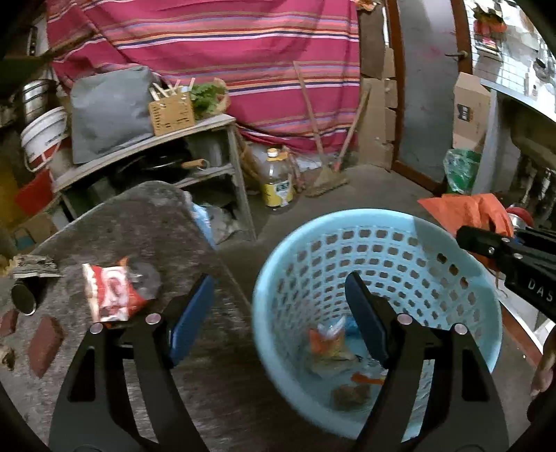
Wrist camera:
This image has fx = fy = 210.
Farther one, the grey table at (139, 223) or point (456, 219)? the grey table at (139, 223)
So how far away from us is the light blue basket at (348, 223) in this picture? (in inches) approx. 10.0 in
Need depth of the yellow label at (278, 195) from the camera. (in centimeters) approx. 108.5 cm
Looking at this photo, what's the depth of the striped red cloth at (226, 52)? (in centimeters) approx. 81.0 cm
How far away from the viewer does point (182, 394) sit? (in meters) approx. 0.105 m
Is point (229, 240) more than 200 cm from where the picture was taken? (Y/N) N
